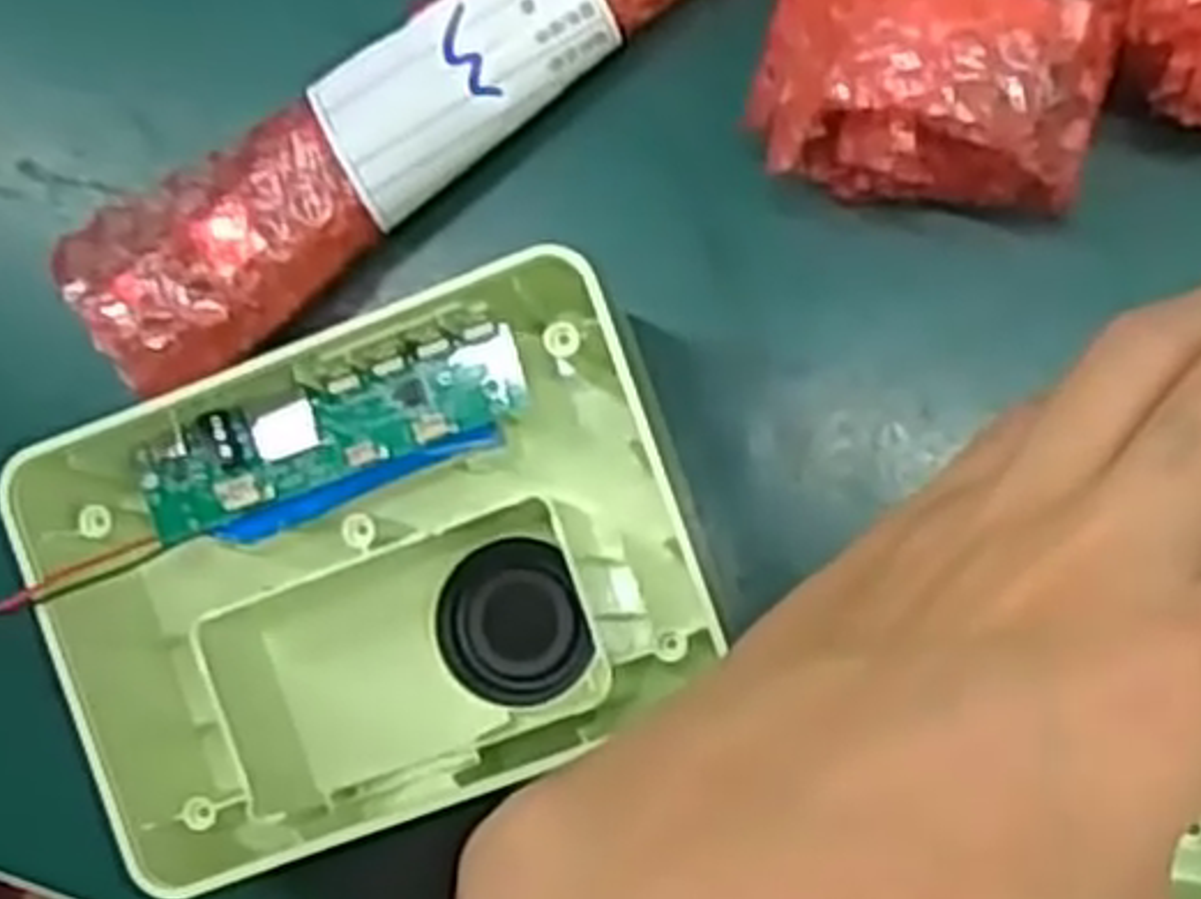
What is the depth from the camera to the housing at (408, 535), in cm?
36.0
